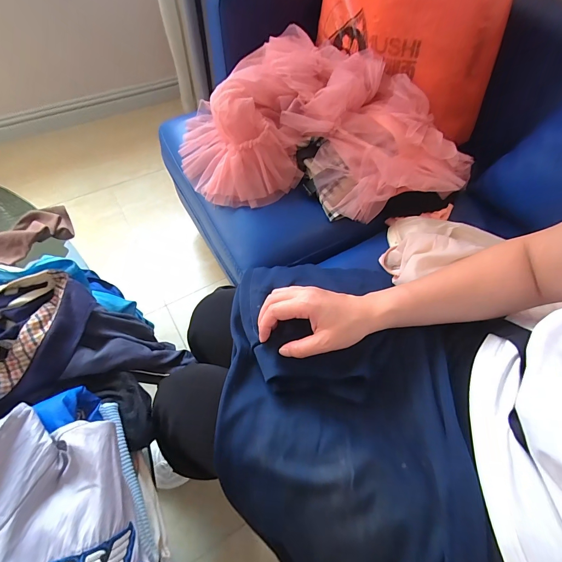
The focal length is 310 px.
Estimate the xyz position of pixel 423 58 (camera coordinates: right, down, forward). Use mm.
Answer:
(259, -405, 573)

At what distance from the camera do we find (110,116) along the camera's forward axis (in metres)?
1.319

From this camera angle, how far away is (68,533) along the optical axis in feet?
0.791

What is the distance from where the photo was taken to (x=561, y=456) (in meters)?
0.226

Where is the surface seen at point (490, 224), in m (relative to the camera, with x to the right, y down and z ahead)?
(0.391, -0.106, 0.587)

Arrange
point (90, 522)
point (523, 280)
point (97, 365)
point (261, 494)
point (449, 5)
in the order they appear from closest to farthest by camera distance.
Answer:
point (90, 522), point (261, 494), point (523, 280), point (97, 365), point (449, 5)

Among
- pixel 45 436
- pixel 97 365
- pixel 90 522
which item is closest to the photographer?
pixel 90 522

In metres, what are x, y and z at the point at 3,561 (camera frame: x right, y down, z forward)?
(-0.203, 0.205, 0.230)

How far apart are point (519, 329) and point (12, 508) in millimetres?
511

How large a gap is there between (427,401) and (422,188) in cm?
37.6

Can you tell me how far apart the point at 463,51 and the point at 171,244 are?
0.983 metres

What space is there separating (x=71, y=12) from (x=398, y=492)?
1922mm

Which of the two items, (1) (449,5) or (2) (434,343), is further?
(1) (449,5)

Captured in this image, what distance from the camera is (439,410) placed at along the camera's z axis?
0.359m

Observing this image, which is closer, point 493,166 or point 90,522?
point 90,522

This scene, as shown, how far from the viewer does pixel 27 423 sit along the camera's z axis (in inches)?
10.95

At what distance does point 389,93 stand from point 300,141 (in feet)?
0.622

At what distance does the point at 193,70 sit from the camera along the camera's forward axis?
4.289 ft

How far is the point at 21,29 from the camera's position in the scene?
1.376 m

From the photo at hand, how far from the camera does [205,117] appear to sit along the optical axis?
70.8 cm

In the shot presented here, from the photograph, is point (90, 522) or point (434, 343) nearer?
point (90, 522)

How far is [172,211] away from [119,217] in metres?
0.185

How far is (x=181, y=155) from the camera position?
656 millimetres
